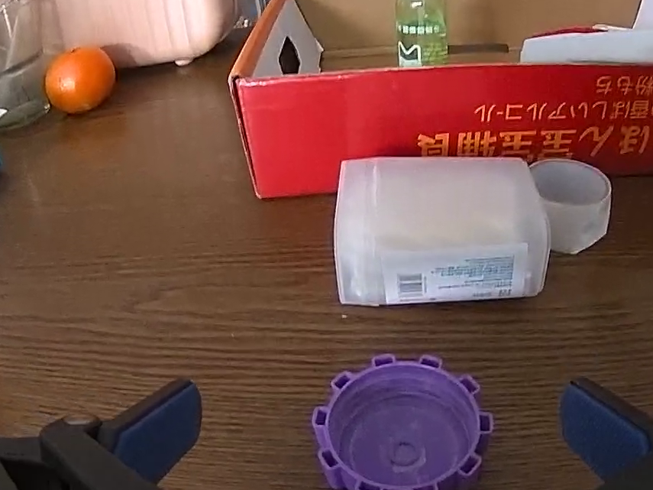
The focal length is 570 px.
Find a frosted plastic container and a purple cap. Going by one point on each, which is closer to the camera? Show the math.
Frosted plastic container: at (438, 232), depth: about 21.5 cm
Purple cap: at (401, 441), depth: about 17.2 cm
Compare the depths: 17.2 < 21.5
Closer to the camera: purple cap
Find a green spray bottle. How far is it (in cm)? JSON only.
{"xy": [421, 21], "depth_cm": 32.6}
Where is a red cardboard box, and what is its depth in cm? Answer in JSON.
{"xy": [538, 124], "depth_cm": 28.1}
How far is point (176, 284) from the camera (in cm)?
25.5
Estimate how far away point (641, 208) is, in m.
0.284
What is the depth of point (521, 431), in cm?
18.5
